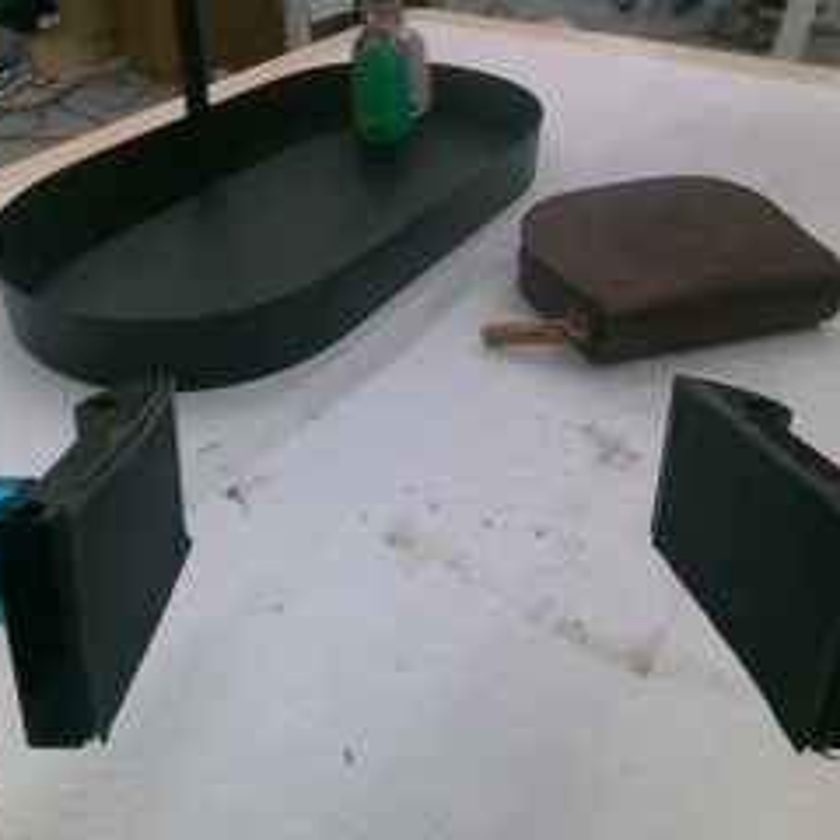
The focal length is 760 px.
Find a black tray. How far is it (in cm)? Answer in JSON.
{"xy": [208, 250], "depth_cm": 33.8}
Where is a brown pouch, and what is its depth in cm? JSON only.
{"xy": [670, 264], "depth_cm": 27.2}
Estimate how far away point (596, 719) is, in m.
0.171
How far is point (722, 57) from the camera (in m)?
0.545
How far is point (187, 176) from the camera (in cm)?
38.5
